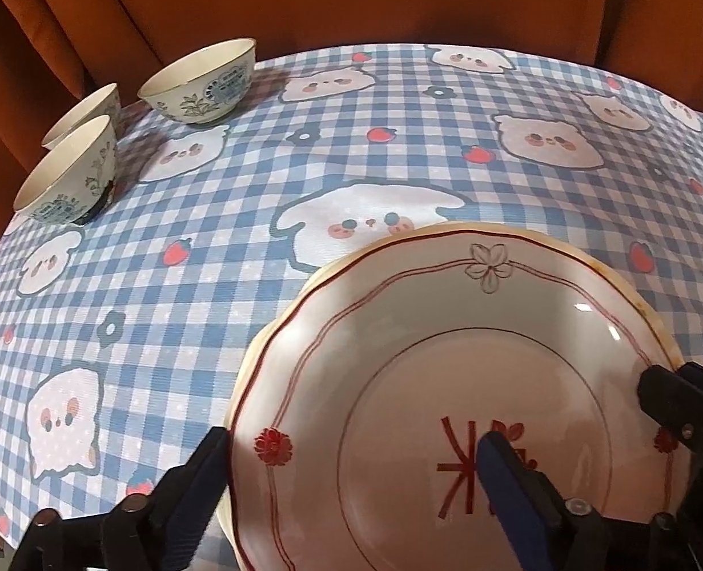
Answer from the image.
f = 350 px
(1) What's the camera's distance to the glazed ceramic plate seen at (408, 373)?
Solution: roughly 133 millimeters
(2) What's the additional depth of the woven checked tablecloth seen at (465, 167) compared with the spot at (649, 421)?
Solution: roughly 143 millimeters
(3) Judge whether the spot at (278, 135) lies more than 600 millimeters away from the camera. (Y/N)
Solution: N
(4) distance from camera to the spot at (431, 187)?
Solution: roughly 227 millimeters
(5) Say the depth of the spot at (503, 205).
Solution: roughly 207 millimeters
